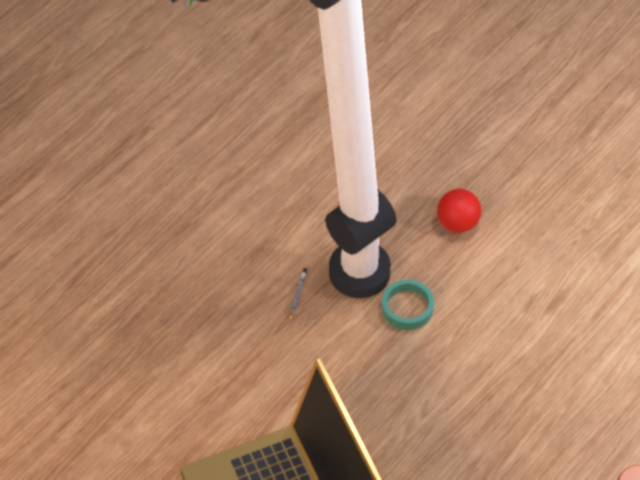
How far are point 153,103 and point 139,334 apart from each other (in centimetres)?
54.3

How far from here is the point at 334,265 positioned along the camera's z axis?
3.194 metres

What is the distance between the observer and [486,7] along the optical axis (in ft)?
11.862

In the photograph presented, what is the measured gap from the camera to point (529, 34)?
357.1 cm

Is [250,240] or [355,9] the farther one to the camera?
[250,240]

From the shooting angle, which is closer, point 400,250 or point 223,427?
point 223,427

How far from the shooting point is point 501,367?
3105mm

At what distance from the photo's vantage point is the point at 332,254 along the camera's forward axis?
321.0 cm

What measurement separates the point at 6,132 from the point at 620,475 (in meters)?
1.359

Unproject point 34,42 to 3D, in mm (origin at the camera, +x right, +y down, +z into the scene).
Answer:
(-580, -401, 3565)

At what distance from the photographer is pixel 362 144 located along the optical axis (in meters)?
2.906

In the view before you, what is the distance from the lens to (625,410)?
305.2 cm

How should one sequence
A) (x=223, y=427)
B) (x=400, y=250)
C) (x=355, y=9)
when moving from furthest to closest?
1. (x=400, y=250)
2. (x=223, y=427)
3. (x=355, y=9)

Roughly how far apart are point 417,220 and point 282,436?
20.90 inches

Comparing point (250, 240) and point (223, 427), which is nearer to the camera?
point (223, 427)

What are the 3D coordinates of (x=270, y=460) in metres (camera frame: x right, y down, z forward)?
(-0.084, 0.375, 2.984)

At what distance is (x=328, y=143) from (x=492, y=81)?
0.363 meters

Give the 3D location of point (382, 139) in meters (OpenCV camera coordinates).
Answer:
(0.122, -0.195, 3.412)

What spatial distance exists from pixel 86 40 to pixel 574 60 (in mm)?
988

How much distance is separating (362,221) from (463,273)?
0.278 m

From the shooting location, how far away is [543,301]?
3187 millimetres

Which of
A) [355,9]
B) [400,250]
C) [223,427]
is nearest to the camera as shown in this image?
[355,9]

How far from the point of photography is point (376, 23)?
359.1 cm
